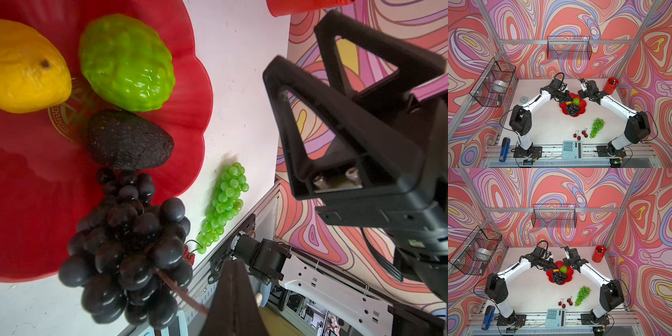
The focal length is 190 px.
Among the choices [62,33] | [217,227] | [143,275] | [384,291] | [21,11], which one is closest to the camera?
[143,275]

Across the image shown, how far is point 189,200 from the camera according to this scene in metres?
0.344

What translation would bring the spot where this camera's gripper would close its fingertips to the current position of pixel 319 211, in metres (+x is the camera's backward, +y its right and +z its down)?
(-0.031, 0.062, -0.022)

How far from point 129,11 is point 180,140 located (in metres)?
0.131

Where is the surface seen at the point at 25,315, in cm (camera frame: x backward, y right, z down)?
(-19.7, -19.5, 13.6)

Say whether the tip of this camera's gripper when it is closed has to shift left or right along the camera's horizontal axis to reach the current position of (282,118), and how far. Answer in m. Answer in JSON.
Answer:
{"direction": "right", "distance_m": 0.032}

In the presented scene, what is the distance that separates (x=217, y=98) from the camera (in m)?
0.332

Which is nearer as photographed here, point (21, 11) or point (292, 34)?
point (21, 11)

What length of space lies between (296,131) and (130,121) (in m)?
0.145

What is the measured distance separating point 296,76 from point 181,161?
0.194 metres

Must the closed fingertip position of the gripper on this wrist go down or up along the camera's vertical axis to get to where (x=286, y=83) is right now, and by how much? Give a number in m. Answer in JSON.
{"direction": "up", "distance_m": 0.092}

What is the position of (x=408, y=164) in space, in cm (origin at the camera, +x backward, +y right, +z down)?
(-7.3, 7.5, -0.1)

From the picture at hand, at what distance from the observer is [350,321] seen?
33.4 centimetres

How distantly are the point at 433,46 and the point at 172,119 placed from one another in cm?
55.9

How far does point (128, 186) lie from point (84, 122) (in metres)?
0.085

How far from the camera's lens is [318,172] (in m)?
0.109

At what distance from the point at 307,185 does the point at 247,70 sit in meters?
0.331

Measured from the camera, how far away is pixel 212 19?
28.2 cm

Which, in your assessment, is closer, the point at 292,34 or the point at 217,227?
the point at 217,227

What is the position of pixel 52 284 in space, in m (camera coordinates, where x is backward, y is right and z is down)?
(-0.208, -0.180, 0.115)

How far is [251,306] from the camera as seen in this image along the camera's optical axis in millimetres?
65

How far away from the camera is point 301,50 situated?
21.02 inches

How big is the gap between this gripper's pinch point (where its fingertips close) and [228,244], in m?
0.415

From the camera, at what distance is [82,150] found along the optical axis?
0.195m

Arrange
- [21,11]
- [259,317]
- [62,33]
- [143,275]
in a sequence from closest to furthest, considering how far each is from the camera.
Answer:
[259,317] → [143,275] → [21,11] → [62,33]

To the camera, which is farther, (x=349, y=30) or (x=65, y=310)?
(x=65, y=310)

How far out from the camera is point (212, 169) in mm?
375
